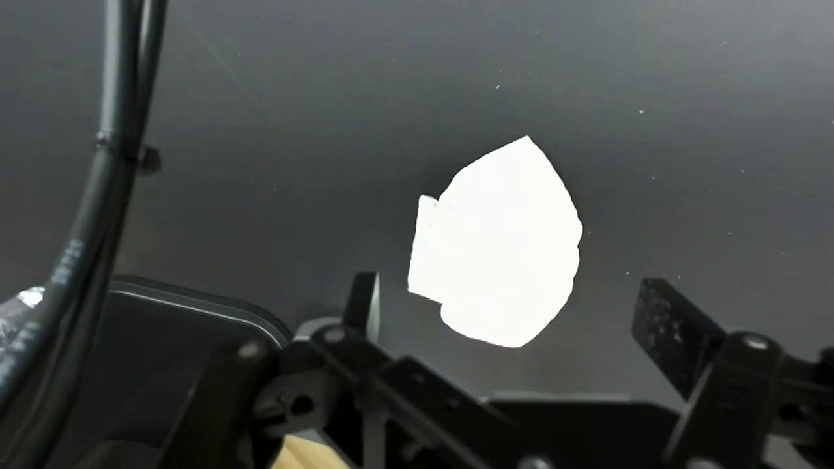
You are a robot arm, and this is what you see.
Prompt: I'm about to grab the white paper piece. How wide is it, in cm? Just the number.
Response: 17.4

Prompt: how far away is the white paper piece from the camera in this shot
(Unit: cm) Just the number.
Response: 46.9

